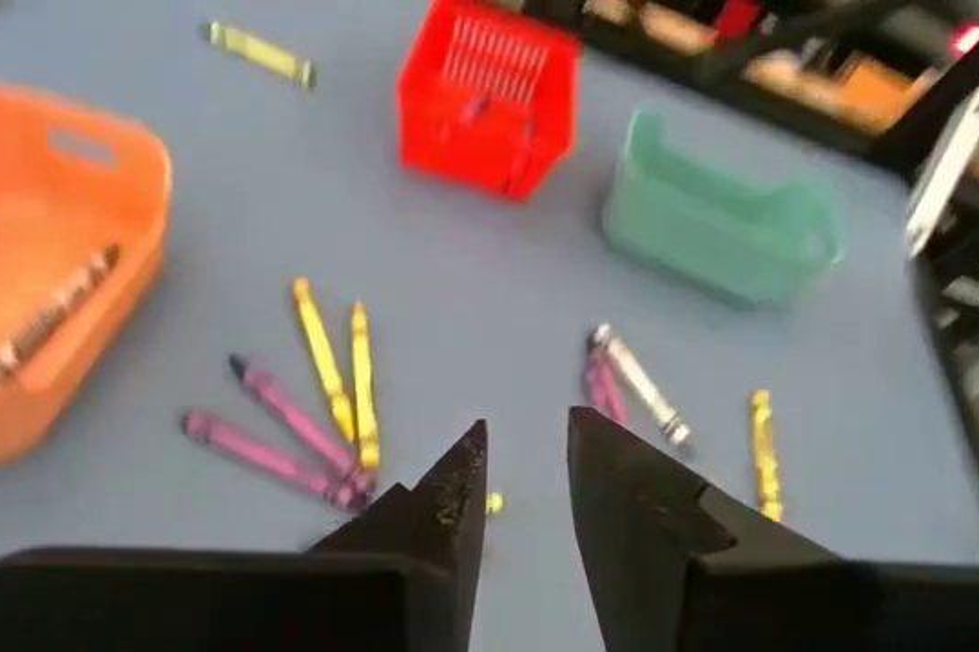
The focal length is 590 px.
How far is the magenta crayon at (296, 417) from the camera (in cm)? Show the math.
True size ≈ 9.1 cm
Edges: (230, 356), (372, 488)
Apparent size = √((372 - 230)² + (488 - 356)²) = 194 px
Depth = focal length · true size / apparent size = 590 · 9.1 / 194 = 27.7 cm
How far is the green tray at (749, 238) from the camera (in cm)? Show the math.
True size ≈ 15.1 cm
Edges: (615, 175), (836, 260)
Apparent size = √((836 - 615)² + (260 - 175)²) = 237 px
Depth = focal length · true size / apparent size = 590 · 15.1 / 237 = 37.6 cm
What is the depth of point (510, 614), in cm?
24.4
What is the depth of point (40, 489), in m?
0.225
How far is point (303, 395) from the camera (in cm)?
27.7
